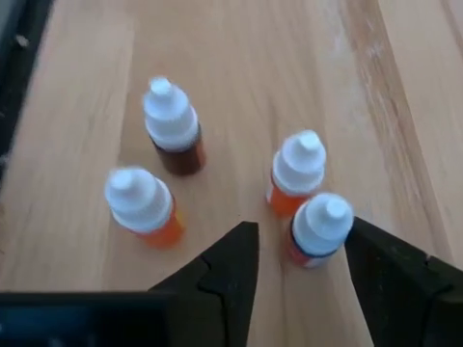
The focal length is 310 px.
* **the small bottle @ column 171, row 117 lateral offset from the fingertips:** 1.7 inches to the left
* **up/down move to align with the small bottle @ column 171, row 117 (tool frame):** 1.5 inches up
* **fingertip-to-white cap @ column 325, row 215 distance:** 1.1 inches
